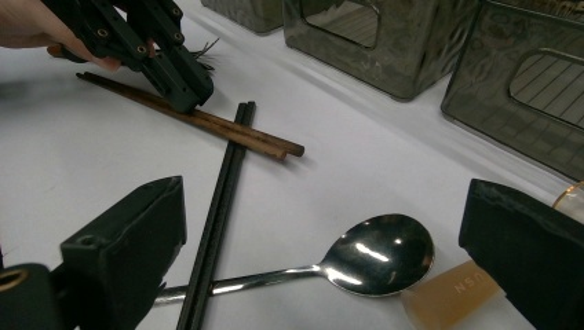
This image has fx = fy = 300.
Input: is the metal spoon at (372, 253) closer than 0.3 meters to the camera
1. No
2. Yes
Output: 2
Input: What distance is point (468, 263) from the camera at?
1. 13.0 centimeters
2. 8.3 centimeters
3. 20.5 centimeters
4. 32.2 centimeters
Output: 1
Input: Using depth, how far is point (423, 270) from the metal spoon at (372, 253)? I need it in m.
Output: 0.022 meters
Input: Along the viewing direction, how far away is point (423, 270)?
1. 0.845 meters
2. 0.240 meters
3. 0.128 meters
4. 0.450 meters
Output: 3
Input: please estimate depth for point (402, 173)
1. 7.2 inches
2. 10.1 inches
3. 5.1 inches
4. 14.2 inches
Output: 1
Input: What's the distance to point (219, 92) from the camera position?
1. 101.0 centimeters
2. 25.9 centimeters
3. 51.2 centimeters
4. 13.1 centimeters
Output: 2
